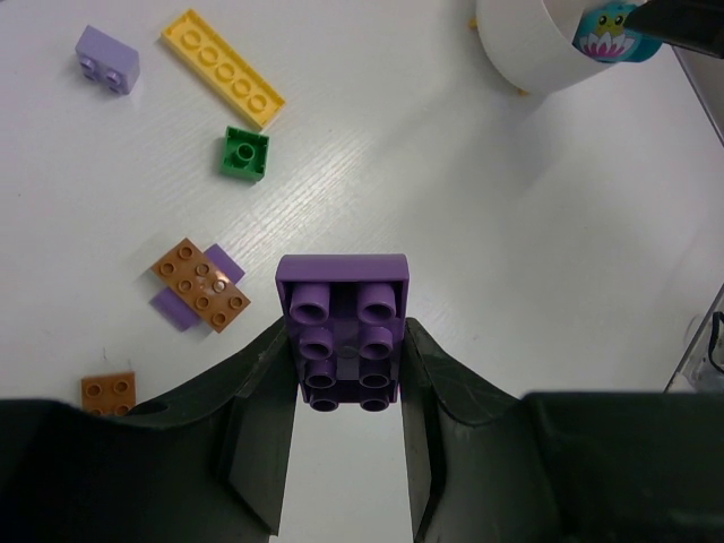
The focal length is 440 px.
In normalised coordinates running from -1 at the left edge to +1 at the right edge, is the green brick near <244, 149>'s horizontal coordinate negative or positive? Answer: negative
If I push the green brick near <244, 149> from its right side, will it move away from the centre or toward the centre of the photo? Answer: away from the centre
